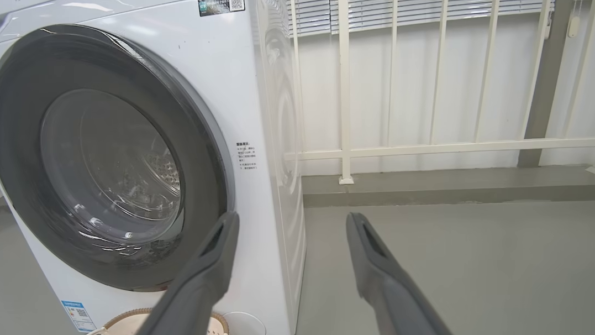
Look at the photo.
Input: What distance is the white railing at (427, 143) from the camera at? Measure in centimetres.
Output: 140.1 centimetres
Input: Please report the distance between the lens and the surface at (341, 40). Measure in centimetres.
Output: 124.2 centimetres
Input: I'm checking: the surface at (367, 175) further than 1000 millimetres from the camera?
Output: yes
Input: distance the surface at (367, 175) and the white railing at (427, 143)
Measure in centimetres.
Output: 33.4 centimetres
